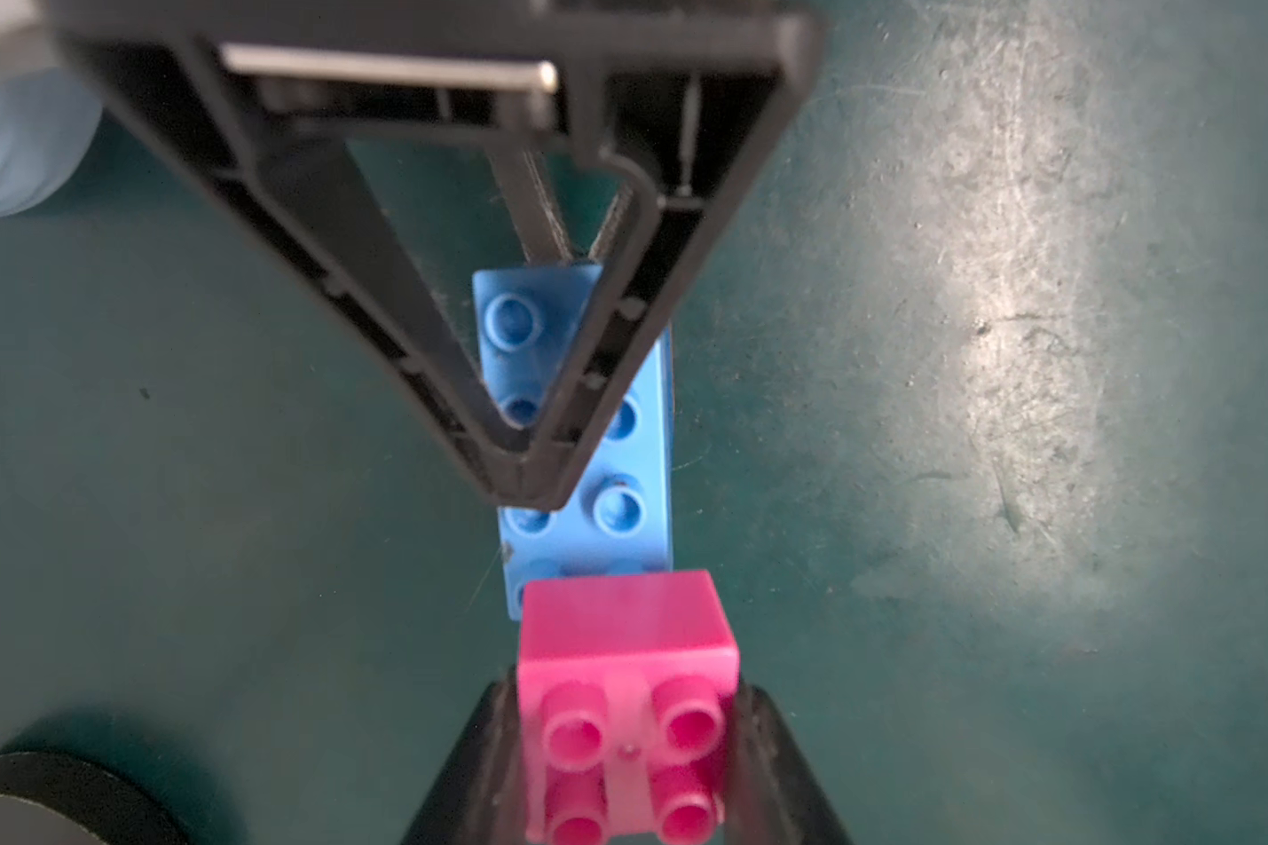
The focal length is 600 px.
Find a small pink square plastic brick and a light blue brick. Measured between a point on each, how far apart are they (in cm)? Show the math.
Small pink square plastic brick: at (631, 657), depth ≈ 8.1 cm
Light blue brick: at (607, 535), depth ≈ 10.2 cm
Gap in the image plane ≈ 1.2 cm
Depth gap = 10.2 - 8.1 = 2.1 cm
Straight-line distance = sqrt(gap in the image plane^2 + depth gap^2) = sqrt(1.2^2 + 2.1^2) = 2.4 cm
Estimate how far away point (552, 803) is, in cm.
8.4
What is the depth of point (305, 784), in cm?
22.4
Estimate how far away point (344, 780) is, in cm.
22.3
